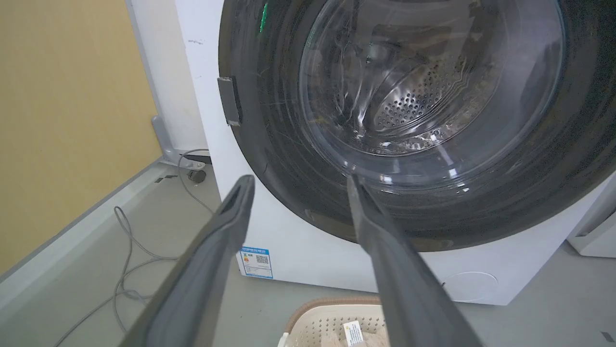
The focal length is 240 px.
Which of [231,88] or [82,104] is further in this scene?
[82,104]

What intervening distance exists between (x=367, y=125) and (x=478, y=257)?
12.57 inches

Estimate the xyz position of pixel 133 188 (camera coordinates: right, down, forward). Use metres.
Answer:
(-0.653, 0.076, 0.885)

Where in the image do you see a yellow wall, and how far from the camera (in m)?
(72,96), 0.632 m

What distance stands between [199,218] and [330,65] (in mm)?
681

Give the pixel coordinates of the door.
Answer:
[423,96]

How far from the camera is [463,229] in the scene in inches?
13.46

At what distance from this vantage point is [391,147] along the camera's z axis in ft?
1.253

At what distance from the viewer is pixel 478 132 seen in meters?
0.342

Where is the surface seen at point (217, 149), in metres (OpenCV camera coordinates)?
(-0.140, -0.030, 0.378)

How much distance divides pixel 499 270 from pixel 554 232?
11.7 centimetres

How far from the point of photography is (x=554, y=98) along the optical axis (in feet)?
0.894

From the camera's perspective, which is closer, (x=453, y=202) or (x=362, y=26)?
(x=362, y=26)

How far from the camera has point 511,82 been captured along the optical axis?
0.296 meters

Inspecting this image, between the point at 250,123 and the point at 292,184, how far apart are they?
109 mm

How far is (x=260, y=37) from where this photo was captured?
10.49 inches

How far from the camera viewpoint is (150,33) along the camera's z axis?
0.805m

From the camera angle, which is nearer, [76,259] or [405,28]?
[405,28]

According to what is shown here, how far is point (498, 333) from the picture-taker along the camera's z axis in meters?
0.470
